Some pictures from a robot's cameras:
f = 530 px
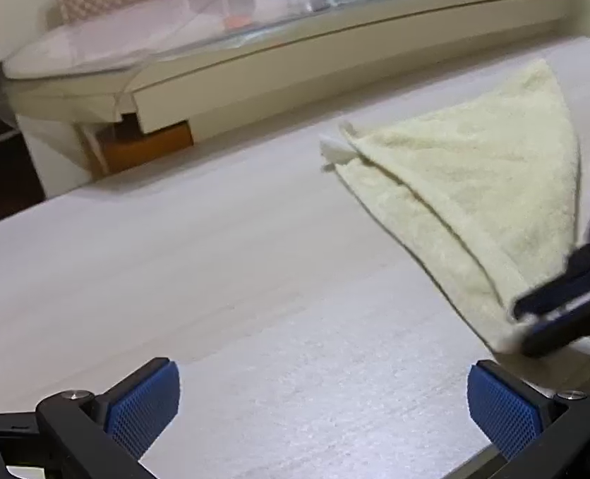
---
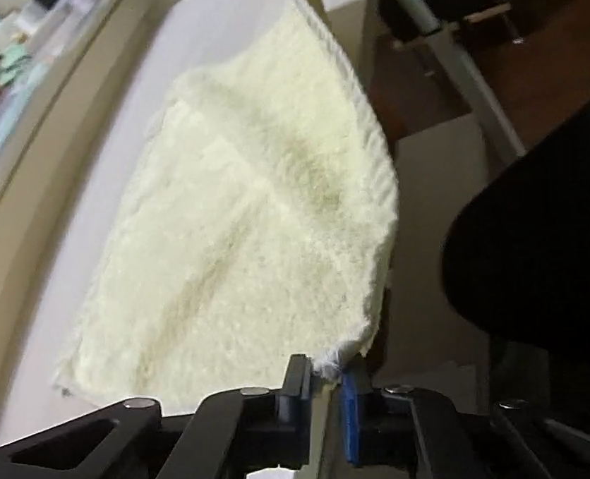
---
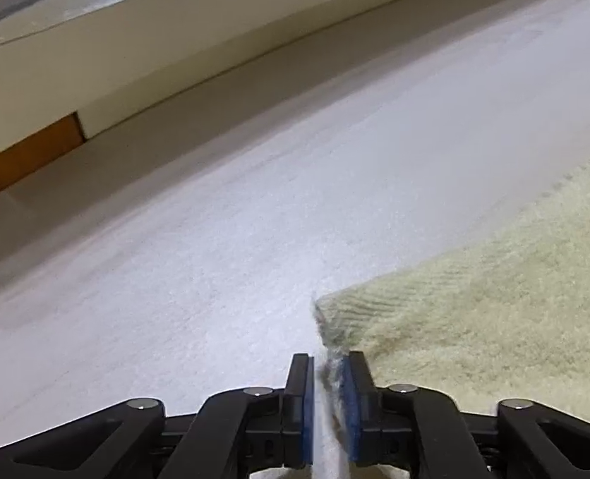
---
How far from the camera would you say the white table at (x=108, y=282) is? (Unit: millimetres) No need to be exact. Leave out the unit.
214
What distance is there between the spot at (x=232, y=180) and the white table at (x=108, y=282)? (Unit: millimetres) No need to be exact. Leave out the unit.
75
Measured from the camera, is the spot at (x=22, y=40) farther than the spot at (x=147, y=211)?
no
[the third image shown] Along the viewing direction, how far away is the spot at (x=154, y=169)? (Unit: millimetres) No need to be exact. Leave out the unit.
250
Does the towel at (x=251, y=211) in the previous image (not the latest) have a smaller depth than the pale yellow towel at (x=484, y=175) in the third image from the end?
yes
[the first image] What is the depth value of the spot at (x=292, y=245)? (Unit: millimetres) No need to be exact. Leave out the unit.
316
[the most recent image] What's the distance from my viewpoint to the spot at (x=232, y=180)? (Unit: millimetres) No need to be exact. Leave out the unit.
247
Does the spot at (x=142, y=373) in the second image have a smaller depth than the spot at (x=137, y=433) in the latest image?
no
